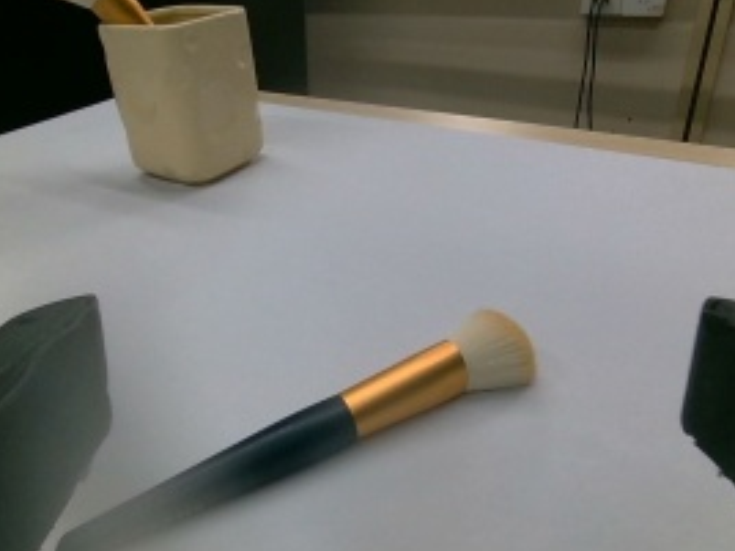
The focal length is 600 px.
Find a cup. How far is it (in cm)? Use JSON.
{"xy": [179, 64], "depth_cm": 37.6}
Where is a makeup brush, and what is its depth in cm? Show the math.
Position in the image: (478, 363)
Edge pixels: (128, 499), (528, 337)
Apparent size = √((528 - 128)² + (499 - 337)²) = 432 px
Physical size ≈ 14.6 cm
Depth = focal length · physical size / apparent size = 600 · 14.6 / 432 = 20.3 cm
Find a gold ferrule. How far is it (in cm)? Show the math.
Position in the image: (423, 382)
Edge pixels: (355, 415), (461, 362)
Apparent size = √((461 - 355)² + (415 - 362)²) = 119 px
Physical size ≈ 4.3 cm
Depth = focal length · physical size / apparent size = 600 · 4.3 / 119 = 21.7 cm
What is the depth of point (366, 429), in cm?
20.2
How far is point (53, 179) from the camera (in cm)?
46.1
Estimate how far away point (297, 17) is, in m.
1.416
